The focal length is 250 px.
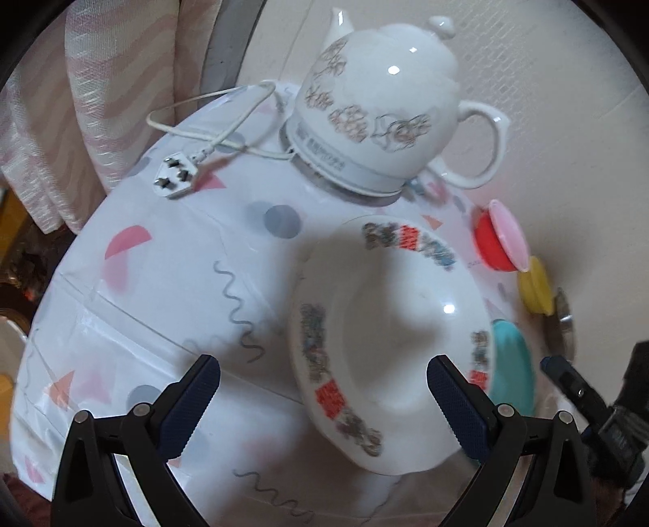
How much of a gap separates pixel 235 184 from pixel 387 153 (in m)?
0.129

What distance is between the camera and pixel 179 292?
0.478ft

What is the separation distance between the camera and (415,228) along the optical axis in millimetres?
208

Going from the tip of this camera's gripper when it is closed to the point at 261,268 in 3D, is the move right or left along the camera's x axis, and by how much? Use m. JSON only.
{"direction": "left", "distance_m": 0.043}

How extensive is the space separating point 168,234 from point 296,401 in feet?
0.483

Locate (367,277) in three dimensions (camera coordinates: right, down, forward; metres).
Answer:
(0.036, -0.002, 0.193)

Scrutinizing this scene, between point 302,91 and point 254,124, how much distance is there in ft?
0.236

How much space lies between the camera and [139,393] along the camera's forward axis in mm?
112

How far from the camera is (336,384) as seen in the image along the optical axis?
0.475 feet

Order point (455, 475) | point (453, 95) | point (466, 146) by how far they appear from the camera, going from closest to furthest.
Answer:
1. point (453, 95)
2. point (455, 475)
3. point (466, 146)

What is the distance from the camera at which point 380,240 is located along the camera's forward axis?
0.631 ft

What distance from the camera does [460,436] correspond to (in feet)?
0.223

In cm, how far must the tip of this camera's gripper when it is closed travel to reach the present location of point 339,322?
4.4

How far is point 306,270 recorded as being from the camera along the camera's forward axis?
0.151 metres

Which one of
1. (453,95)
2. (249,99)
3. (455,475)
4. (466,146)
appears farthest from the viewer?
(466,146)

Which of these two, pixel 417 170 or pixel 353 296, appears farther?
pixel 417 170

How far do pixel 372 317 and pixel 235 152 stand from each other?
19.4cm

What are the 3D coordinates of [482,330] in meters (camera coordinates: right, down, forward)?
(0.157, 0.048, 0.204)

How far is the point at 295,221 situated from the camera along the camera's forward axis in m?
0.201

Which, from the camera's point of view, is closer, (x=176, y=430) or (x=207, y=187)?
(x=176, y=430)

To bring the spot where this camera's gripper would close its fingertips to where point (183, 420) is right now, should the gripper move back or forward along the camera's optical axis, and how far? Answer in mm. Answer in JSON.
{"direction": "back", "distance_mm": 63}

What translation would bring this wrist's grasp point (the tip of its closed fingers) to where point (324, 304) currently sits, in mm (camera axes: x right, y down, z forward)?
(2, -20, 26)

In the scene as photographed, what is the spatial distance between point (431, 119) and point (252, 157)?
16.2 centimetres

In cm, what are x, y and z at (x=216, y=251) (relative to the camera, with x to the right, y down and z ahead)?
(-7.5, -2.1, 16.6)

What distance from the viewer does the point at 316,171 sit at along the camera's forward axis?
21.8 centimetres

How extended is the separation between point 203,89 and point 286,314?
1.202 ft
